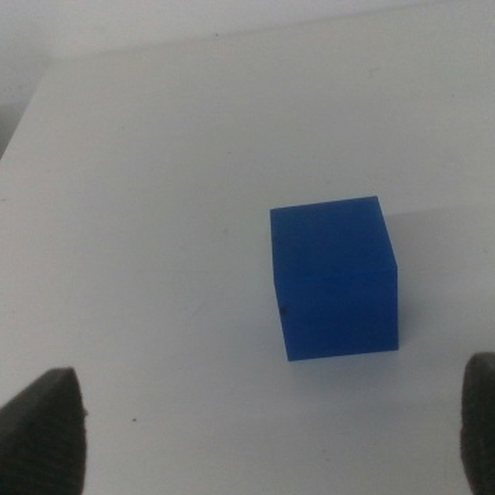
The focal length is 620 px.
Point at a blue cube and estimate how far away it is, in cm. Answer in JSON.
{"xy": [330, 239], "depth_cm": 24.7}
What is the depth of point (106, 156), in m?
0.43
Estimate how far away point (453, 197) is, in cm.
34.0
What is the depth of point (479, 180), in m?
0.35
